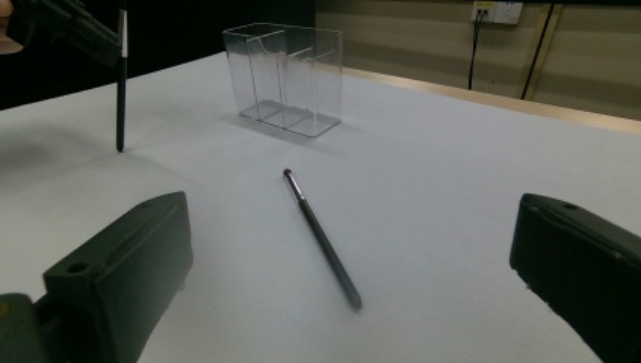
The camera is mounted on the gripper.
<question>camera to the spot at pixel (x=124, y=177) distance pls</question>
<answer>31 cm</answer>
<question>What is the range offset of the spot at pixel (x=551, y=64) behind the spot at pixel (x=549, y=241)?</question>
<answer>116 cm</answer>
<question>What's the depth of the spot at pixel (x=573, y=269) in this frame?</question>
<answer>7 cm</answer>
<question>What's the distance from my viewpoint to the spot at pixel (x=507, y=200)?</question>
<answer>26 cm</answer>
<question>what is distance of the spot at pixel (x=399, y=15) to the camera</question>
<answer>145 cm</answer>
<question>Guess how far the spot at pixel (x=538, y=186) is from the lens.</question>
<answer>27 cm</answer>
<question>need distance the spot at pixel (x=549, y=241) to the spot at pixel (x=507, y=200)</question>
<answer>21 cm</answer>
